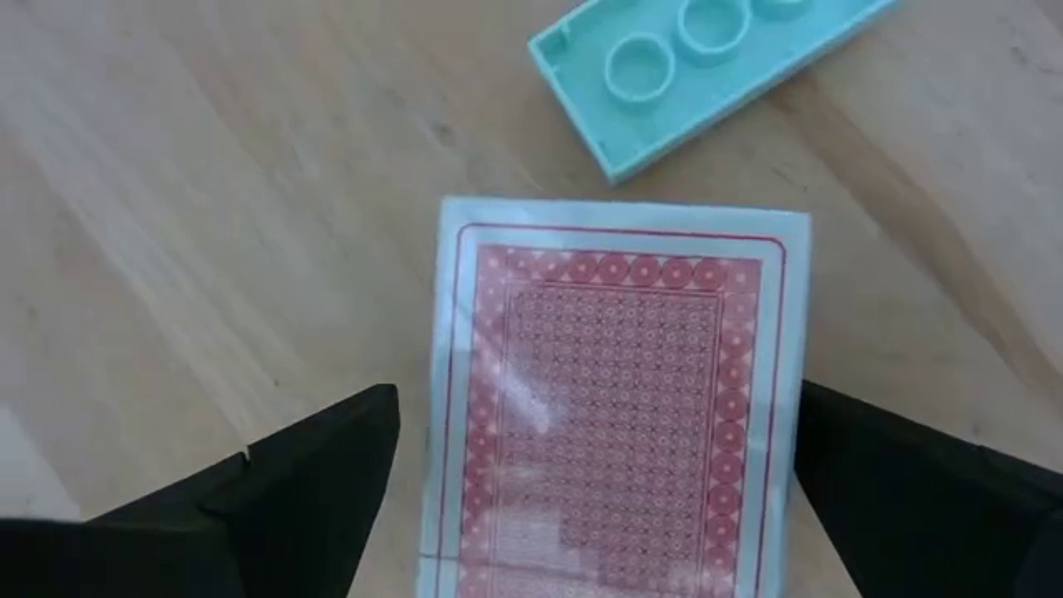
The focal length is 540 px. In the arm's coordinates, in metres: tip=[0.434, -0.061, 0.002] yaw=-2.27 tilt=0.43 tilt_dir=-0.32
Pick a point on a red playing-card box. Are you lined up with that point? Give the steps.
Red playing-card box: pixel (622, 306)
Going straight down, the gripper lands at: (585, 398)
Gap right in the image ≈ 0.007 m
Gap up in the image ≈ 0.018 m
Image right, in the arm's axes = (cos(yaw), sin(yaw)) = (cos(-2.27), sin(-2.27)) = (-0.644, -0.765)
Image up, in the arm's axes = (-sin(yaw), cos(yaw)) = (0.765, -0.644)
Move = gap right × image right + gap up × image up = 0.007 × (-0.644, -0.765) + 0.018 × (0.765, -0.644) = (0.009, -0.017) m
Goal = tip + move = (0.434, -0.061) + (0.009, -0.017) = (0.443, -0.078) m
Distance to move = √(0.009² + (-0.017)²) = 0.019 m
Lined up (within 0.02 m)? 0.019 < 0.02, so yes
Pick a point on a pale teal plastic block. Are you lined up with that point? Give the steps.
Pale teal plastic block: pixel (655, 65)
Going straight down, the gripper lands at: (585, 398)
Gap right in the image ≈ 0.014 m
Gap up in the image ≈ 0.063 m
Image right, in the arm's axes = (cos(yaw), sin(yaw)) = (cos(-2.27), sin(-2.27)) = (-0.644, -0.765)
Image up, in the arm's axes = (-sin(yaw), cos(yaw)) = (0.765, -0.644)
Move = gap right × image right + gap up × image up = 0.014 × (-0.644, -0.765) + 0.063 × (0.765, -0.644) = (0.039, -0.051) m
Goal = tip + move = (0.434, -0.061) + (0.039, -0.051) = (0.473, -0.112) m
Distance to move = √(0.039² + (-0.051)²) = 0.064 m
Lined up (within 0.02 m)? 0.064 ≥ 0.02, so no
